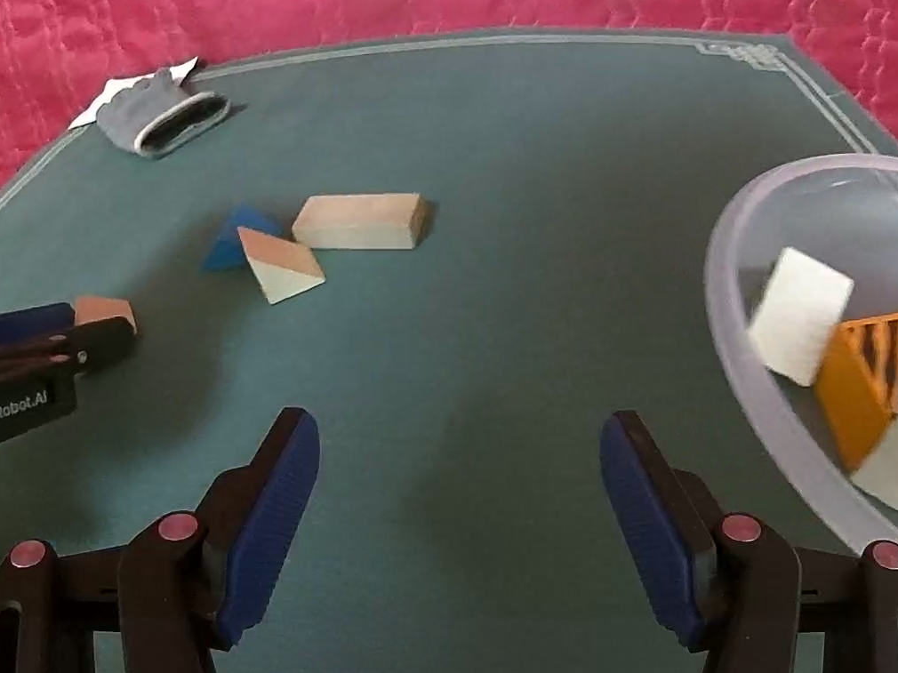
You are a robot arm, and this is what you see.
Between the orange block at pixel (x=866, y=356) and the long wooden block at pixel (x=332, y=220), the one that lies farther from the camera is the long wooden block.
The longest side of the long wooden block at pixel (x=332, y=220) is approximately 6 centimeters.
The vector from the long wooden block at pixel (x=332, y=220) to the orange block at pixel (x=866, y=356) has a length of 23 centimeters.
